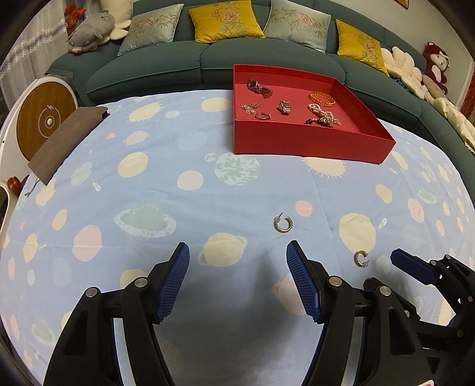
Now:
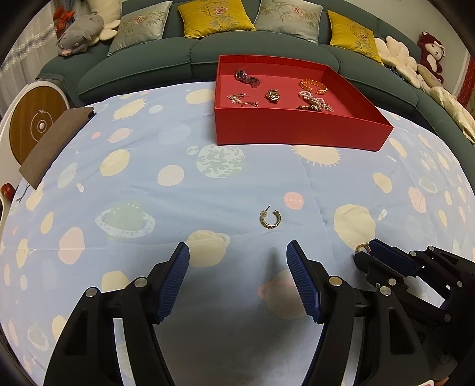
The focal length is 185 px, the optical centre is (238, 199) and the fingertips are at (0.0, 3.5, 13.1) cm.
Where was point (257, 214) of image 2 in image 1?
[271, 219]
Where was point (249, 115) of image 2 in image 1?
[264, 127]
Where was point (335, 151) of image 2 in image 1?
[341, 163]
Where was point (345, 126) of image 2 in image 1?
[351, 140]
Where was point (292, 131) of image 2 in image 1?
[303, 144]
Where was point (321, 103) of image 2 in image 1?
[330, 116]
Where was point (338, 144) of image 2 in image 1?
[344, 156]
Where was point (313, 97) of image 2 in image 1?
[322, 110]
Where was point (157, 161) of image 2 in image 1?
[175, 166]
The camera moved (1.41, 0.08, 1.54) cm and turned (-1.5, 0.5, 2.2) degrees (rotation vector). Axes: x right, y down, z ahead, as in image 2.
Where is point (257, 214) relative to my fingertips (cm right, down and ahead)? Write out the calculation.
In image 1: (271, 219)
Lens distortion: too large to triangulate
Estimated depth ≈ 15.9 cm
Right of the camera = (x - centre x) × depth / focal length = (257 - 238) × 15.9 / 185 = 1.6 cm
Down from the camera = (y - centre y) × depth / focal length = (214 - 199) × 15.9 / 185 = 1.3 cm
From the fingertips = (right, down, depth) - fingertips = (1.6, 1.3, 15.9) - (0.0, 3.5, 13.1) = (1.6, -2.2, 2.8) cm
If I closed now, would that point be between the fingertips? no
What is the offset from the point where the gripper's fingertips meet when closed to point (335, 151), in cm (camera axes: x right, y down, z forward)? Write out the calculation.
In image 1: (341, 163)
Lens distortion: too large to triangulate
Estimated depth ≈ 20.5 cm
Right of the camera ≈ 12.3 cm
Down from the camera ≈ -6.1 cm
From the fingertips = (right, down, depth) - fingertips = (12.3, -6.1, 20.5) - (0.0, 3.5, 13.1) = (12.3, -9.6, 7.4) cm
If I closed now, would that point be between the fingertips? no
